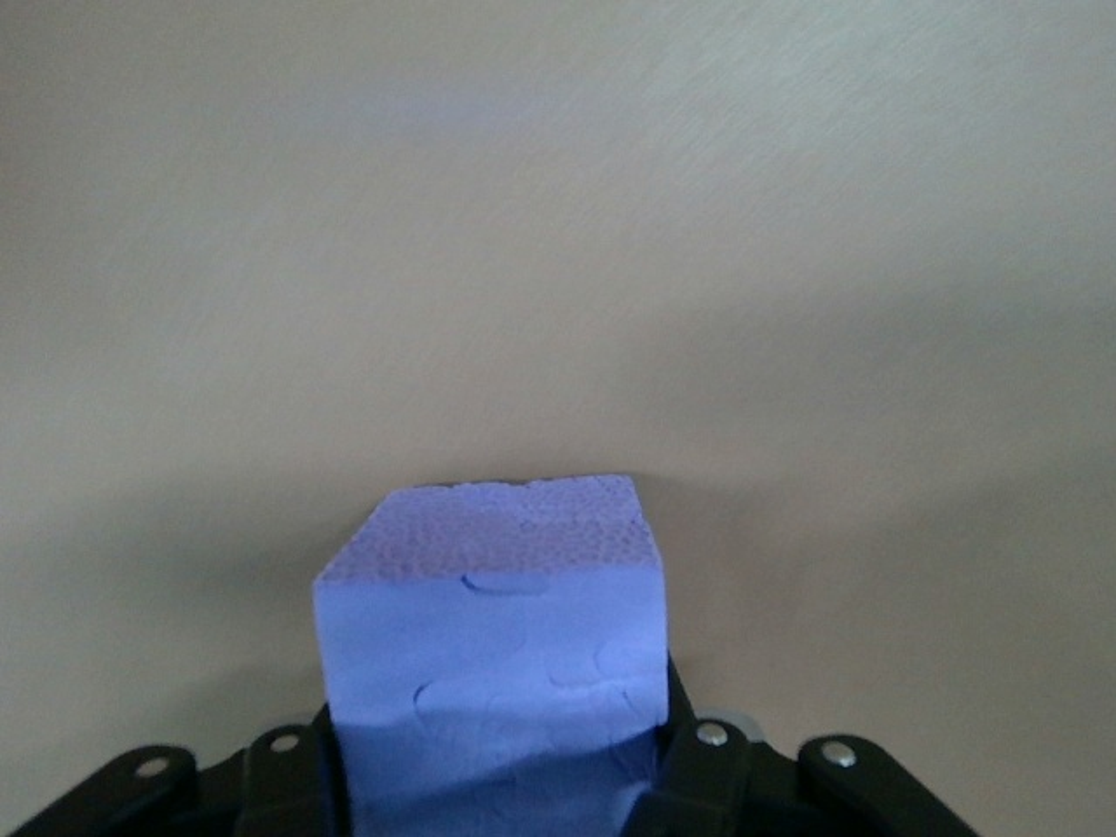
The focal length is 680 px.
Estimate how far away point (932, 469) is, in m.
0.168
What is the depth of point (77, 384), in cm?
16.6
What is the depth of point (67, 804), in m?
0.096
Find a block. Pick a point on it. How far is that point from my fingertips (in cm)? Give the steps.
Where the fingertips would meet: pixel (517, 666), depth ≈ 16.4 cm
Block: pixel (490, 614), depth ≈ 11.2 cm
Ahead = object depth - fingertip depth = 11.2 - 16.4 = -5.2 cm
Right of the fingertips ≈ -0.1 cm
Down from the fingertips ≈ -2.8 cm
Total distance = √(ahead² + right² + down²) = √((-5.2)² + (-0.1)² + (-2.8)²) = 5.9 cm
